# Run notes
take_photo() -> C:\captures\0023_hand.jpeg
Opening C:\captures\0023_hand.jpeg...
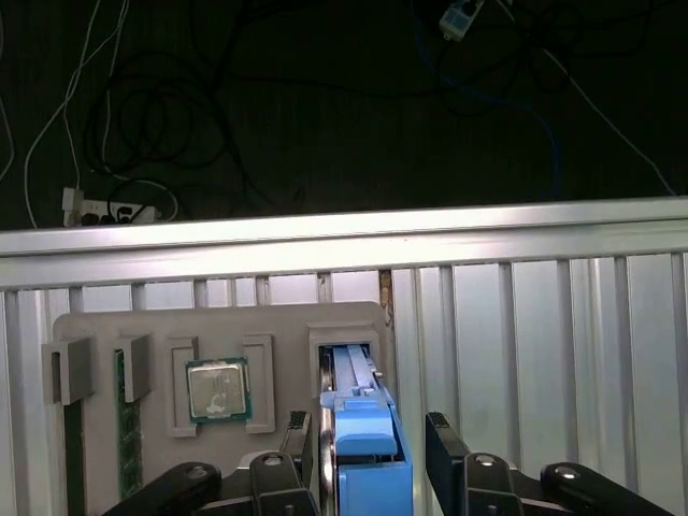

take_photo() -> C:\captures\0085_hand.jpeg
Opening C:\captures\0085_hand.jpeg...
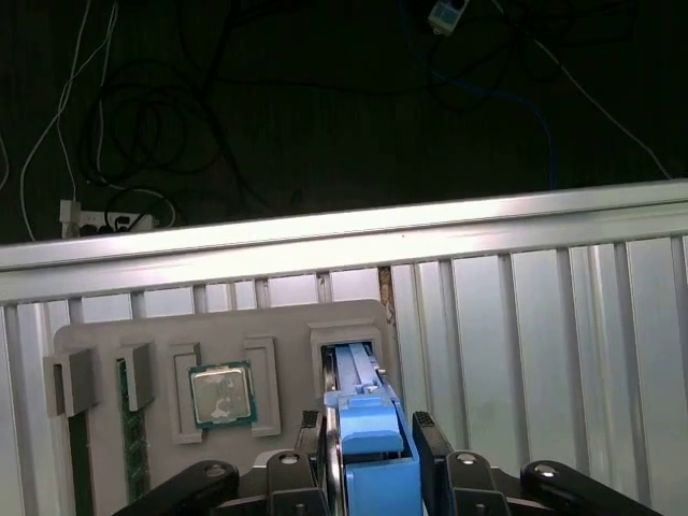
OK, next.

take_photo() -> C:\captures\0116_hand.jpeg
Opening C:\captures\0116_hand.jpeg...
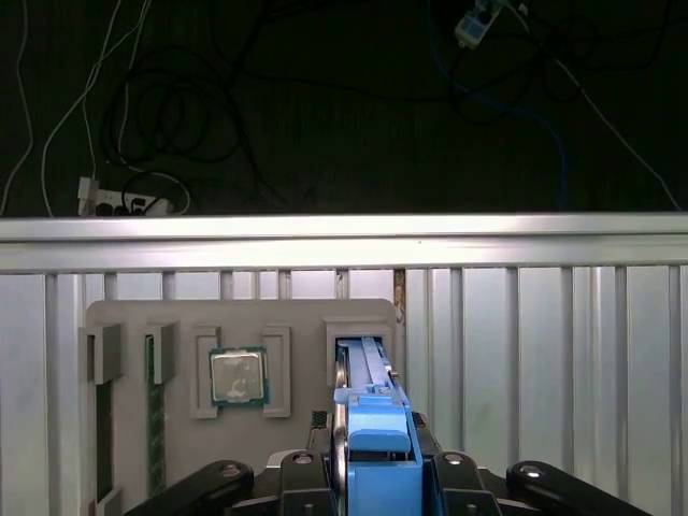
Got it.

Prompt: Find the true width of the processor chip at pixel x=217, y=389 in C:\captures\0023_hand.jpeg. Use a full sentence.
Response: The processor chip at pixel x=217, y=389 in C:\captures\0023_hand.jpeg measures 0.036 meters across.

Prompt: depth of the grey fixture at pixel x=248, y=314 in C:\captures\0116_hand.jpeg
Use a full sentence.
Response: By my estimate, the grey fixture at pixel x=248, y=314 in C:\captures\0116_hand.jpeg is 0.282 meters from the camera.

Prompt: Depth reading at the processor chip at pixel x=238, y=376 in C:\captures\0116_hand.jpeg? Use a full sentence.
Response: Relative to the camera, the processor chip at pixel x=238, y=376 in C:\captures\0116_hand.jpeg sits at a depth of 0.271 meters.

